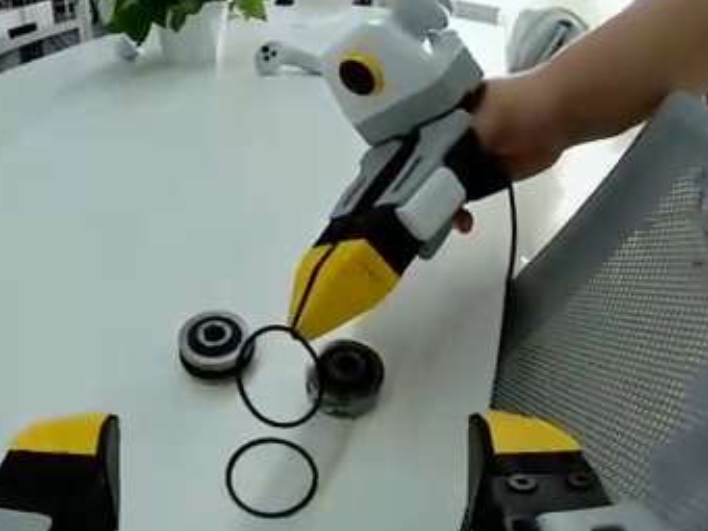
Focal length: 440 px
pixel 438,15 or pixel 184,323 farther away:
pixel 184,323
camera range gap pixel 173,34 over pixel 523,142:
47 cm
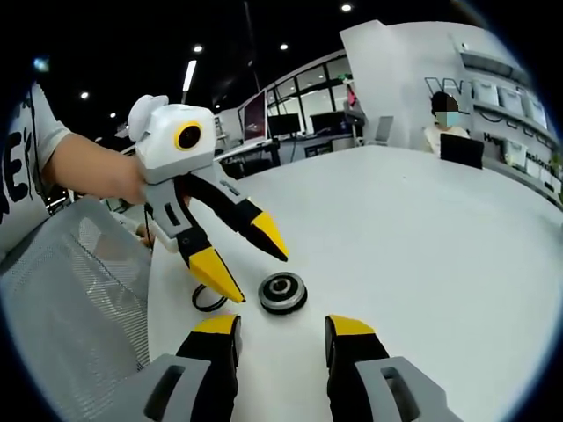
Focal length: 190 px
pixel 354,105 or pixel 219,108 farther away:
pixel 219,108
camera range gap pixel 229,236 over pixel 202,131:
16 cm
